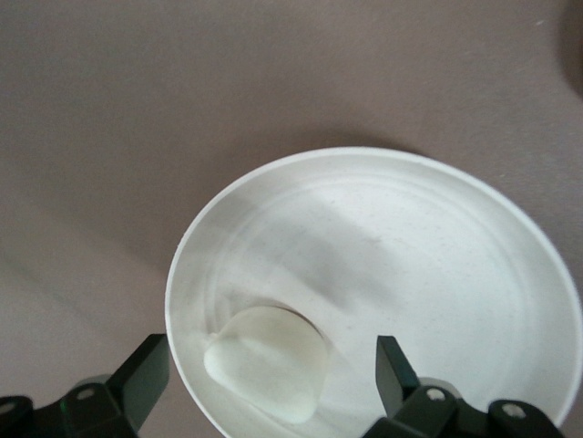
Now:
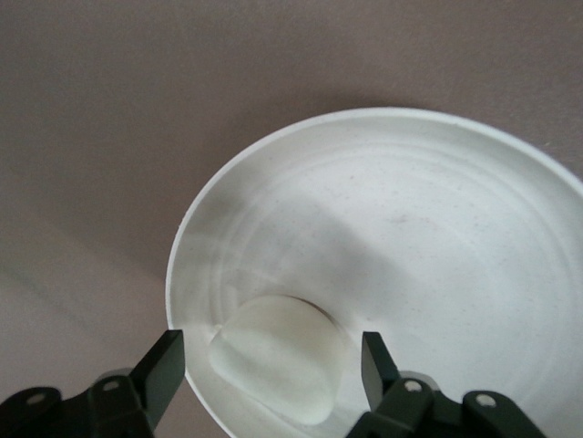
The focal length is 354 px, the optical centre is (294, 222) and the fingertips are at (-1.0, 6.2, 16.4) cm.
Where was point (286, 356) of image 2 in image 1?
[274, 362]
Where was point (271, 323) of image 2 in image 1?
[262, 332]
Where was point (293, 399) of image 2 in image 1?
[281, 400]
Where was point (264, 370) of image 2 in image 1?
[255, 374]
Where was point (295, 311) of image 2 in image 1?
[283, 321]
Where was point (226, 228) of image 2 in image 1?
[220, 246]
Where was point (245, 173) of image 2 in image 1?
[238, 198]
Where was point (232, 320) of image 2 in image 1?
[226, 329]
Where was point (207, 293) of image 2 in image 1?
[203, 304]
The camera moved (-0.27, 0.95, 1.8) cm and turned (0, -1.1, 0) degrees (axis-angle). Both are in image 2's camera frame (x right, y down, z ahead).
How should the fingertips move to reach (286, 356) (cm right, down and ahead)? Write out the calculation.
Same point in image 1: (274, 362)
Lens distortion: small
Without the rotation = (274, 362) rotated by (0, 1.1, 0) degrees = (281, 362)
Disparity in y = 362 - 356 = 6 px, too small to triangulate
Depth by eye ~ 15.9 cm
Right of the camera = (x - centre x) * depth / focal length = (286 - 294) * 15.9 / 354 = -0.4 cm
Down from the camera = (y - centre y) * depth / focal length = (356 - 222) * 15.9 / 354 = 6.0 cm
Offset = (right, down, depth) - fingertips = (-0.4, 6.0, 15.9) - (-1.0, 6.2, 16.4) = (0.6, -0.2, -0.5) cm
Is that point where the fingertips would close? yes
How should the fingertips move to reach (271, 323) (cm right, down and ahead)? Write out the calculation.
Same point in image 1: (262, 332)
Lens distortion: small
Without the rotation = (262, 332) rotated by (0, 1.1, 0) degrees = (269, 332)
Disparity in y = 332 - 323 = 9 px, too small to triangulate
Depth by eye ~ 17.0 cm
Right of the camera = (x - centre x) * depth / focal length = (271 - 294) * 17.0 / 354 = -1.1 cm
Down from the camera = (y - centre y) * depth / focal length = (323 - 222) * 17.0 / 354 = 4.9 cm
Offset = (right, down, depth) - fingertips = (-1.1, 4.9, 17.0) - (-1.0, 6.2, 16.4) = (-0.1, -1.3, 0.6) cm
Is that point where the fingertips would close? maybe
